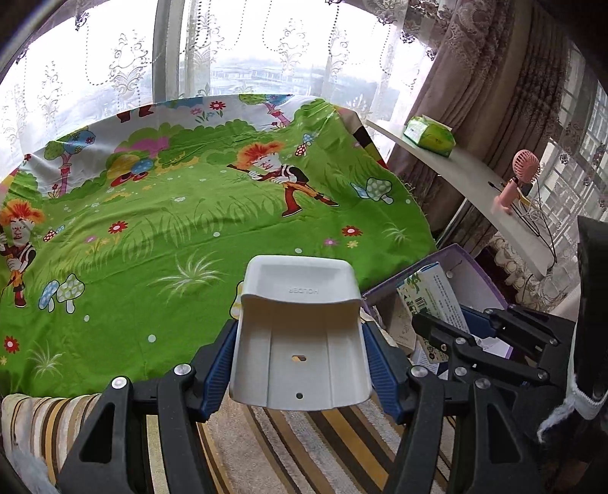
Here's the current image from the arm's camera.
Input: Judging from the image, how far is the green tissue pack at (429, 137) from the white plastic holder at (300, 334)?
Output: 25.9 inches
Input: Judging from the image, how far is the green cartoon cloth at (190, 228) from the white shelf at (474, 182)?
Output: 27.2 inches
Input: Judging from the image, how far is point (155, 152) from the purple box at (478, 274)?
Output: 30.6 inches
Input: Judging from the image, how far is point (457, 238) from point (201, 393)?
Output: 67.3 inches
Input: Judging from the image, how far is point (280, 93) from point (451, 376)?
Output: 30.9 inches
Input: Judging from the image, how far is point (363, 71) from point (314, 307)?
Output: 34.3 inches
